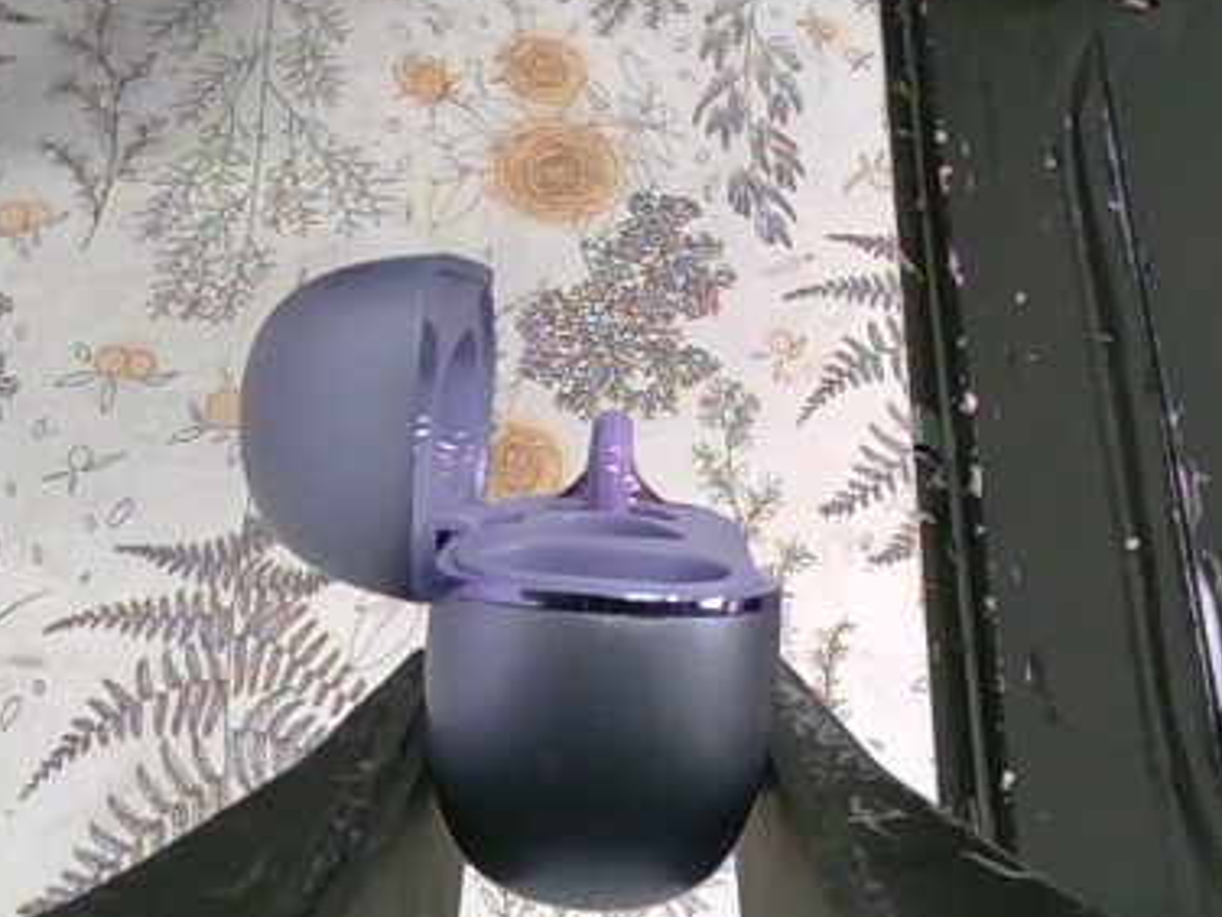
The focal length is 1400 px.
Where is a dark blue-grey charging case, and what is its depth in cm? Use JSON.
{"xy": [599, 596], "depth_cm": 9.6}
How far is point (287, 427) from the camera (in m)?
0.10
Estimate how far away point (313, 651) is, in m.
0.36
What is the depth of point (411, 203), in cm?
42.8
